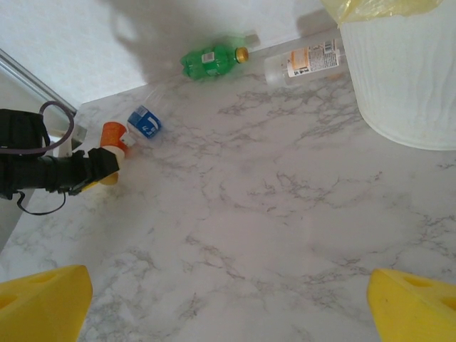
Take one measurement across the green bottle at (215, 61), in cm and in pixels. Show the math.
Real size ≈ 5.7 cm
Opposite edges: (212, 48), (218, 75)
Size in pixels = √((218 - 212)² + (75 - 48)²) = 28 px
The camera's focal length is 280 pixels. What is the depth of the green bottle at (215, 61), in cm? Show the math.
Depth = focal length × real size / size in pixels = 280 × 5.7 / 28 = 57.0 cm
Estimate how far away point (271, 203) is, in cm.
42.5
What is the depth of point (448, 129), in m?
0.318
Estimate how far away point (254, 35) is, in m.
0.604
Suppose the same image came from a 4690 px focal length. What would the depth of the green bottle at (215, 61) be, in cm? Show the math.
Depth = focal length × real size / size in pixels = 4690 × 5.7 / 28 = 954.8 cm
